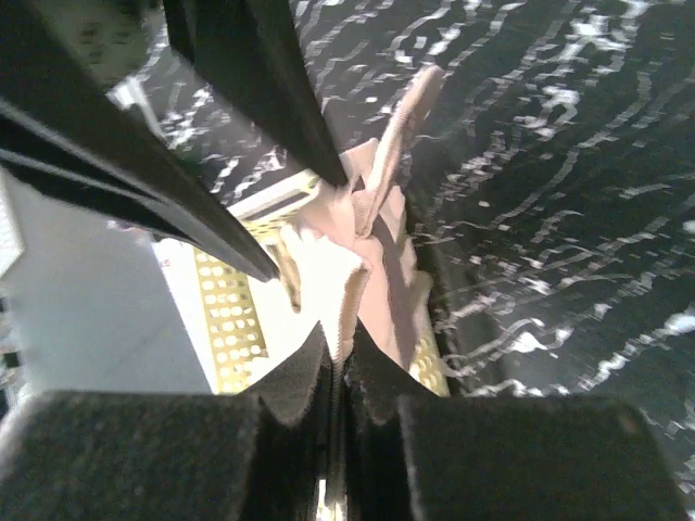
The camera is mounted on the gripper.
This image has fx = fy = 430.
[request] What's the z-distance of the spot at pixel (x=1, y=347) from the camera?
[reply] around 77.9 cm
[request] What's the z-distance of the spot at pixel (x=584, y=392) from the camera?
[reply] around 32.9 cm
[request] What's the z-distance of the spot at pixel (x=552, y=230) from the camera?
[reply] around 34.1 cm
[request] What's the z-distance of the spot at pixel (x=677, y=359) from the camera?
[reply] around 30.1 cm
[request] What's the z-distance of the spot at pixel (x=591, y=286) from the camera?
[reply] around 32.8 cm
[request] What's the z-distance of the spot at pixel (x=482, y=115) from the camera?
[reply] around 36.9 cm
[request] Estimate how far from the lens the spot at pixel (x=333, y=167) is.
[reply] around 13.3 cm
